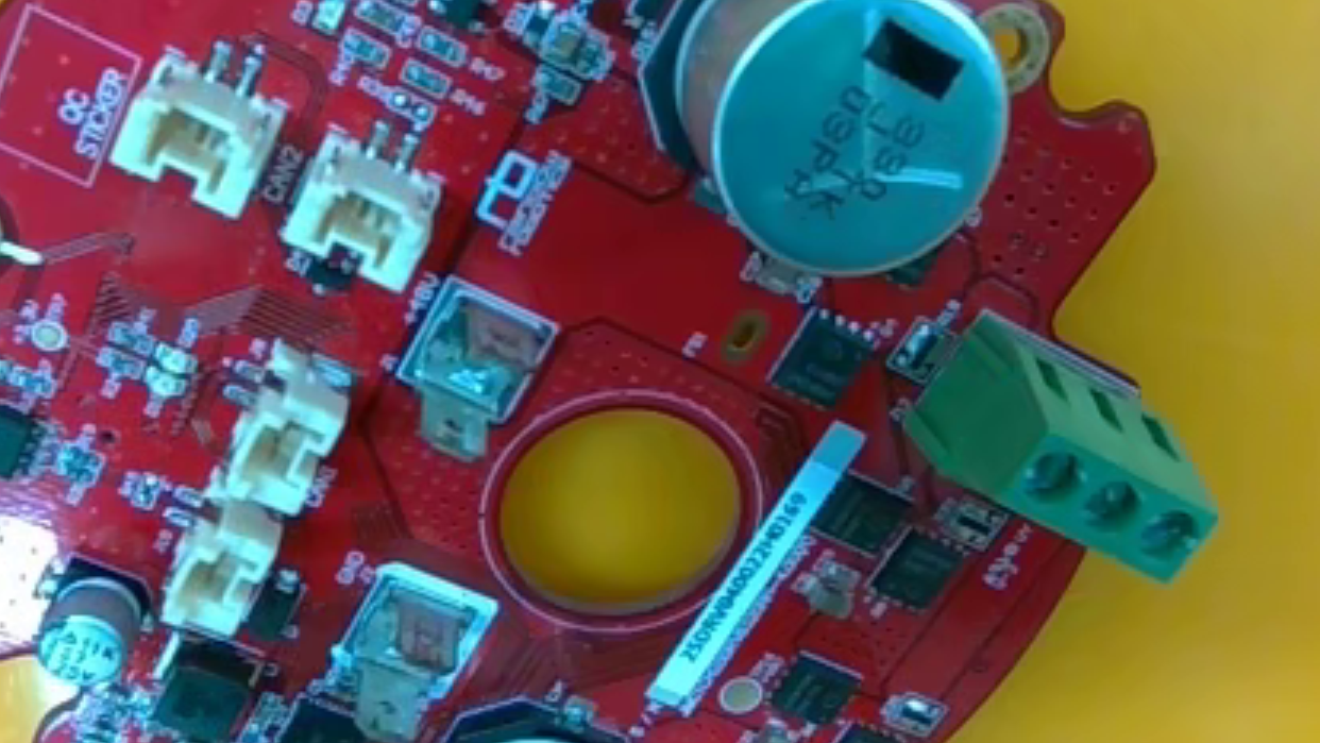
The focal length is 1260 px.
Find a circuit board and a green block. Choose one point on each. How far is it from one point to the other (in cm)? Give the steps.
Circuit board: at (524, 387), depth: about 8.8 cm
Green block: at (1066, 451), depth: about 7.9 cm
Gap across the image: about 3.5 cm
Depth gap = 8.8 - 7.9 = 0.9 cm
Straight-line distance = sqrt(gap across the image^2 + depth gap^2) = sqrt(3.5^2 + 0.9^2) = 3.6 cm
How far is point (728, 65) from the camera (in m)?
0.07
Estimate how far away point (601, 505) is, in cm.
9.8
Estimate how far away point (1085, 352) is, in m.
0.09
